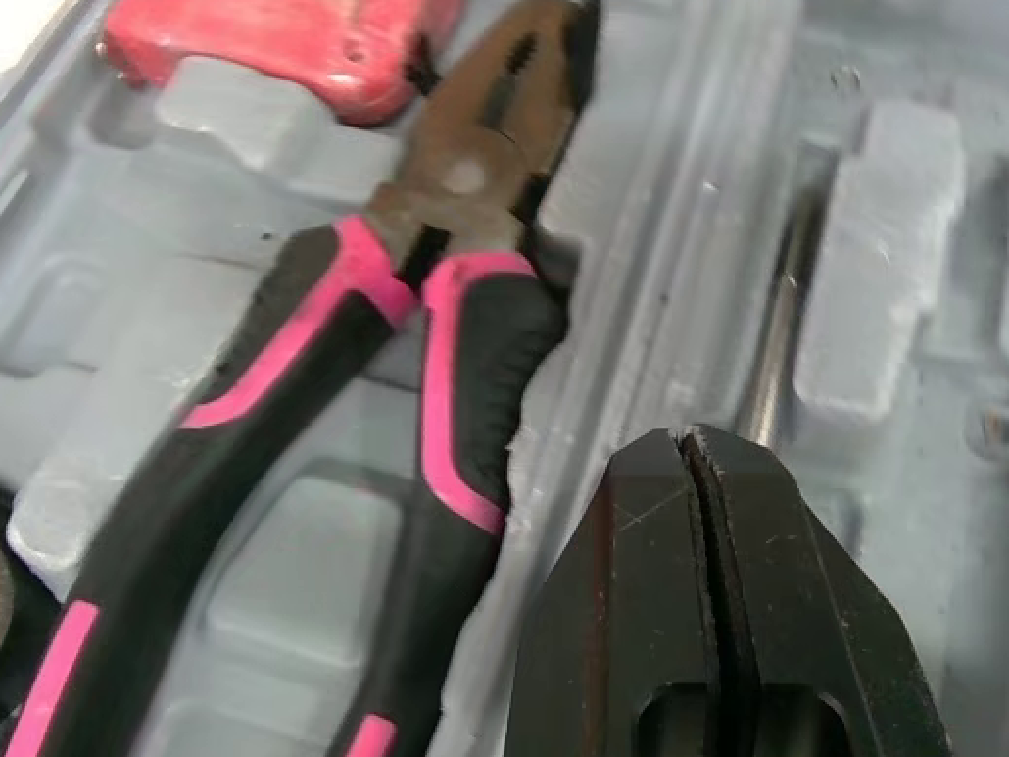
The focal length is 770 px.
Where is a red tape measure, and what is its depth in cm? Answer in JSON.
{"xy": [288, 12], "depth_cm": 13.9}
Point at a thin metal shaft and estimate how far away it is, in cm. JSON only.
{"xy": [778, 344], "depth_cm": 12.3}
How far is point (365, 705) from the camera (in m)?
0.097
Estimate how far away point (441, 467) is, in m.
0.109
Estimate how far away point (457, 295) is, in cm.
11.8
